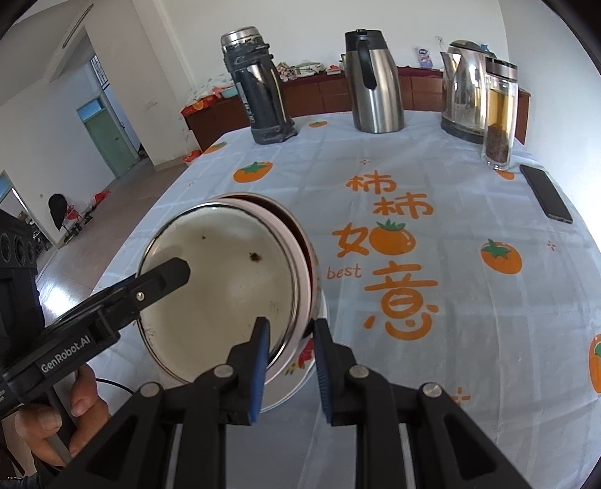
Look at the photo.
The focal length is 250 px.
From the spot at pixel (398, 411), how far is the spot at pixel (358, 75), in millimetres? A rough figure will do. Format: JSON
Answer:
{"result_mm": 580}
farther from camera: the spot at pixel (398, 411) than the spot at pixel (358, 75)? Format: JSON
Answer:
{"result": false}
Tell me if the spot at pixel (184, 323) is beyond 67 mm from the camera. Format: JSON
Answer:
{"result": true}
distance from camera to the spot at pixel (324, 154), in millimetres? A rough figure will do. Format: JSON
Answer:
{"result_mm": 480}
